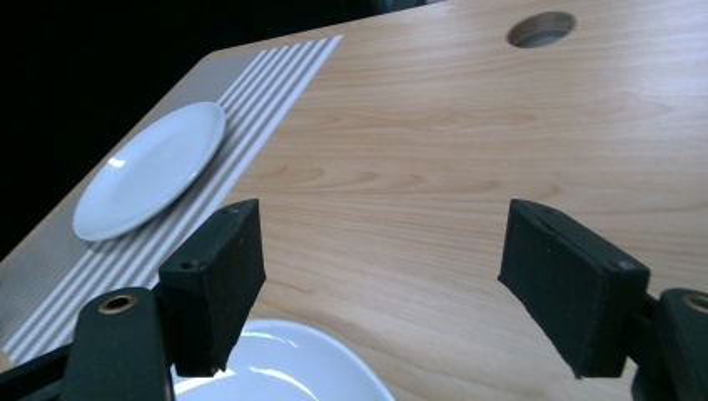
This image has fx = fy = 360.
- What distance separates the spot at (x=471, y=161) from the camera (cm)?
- 23.4 cm
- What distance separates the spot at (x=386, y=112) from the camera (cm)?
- 30.6 cm
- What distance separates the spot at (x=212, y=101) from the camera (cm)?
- 48.9 cm
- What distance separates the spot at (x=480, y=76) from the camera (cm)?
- 28.2 cm
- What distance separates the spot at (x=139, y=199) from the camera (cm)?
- 39.7 cm
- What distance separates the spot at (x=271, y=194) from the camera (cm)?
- 30.5 cm
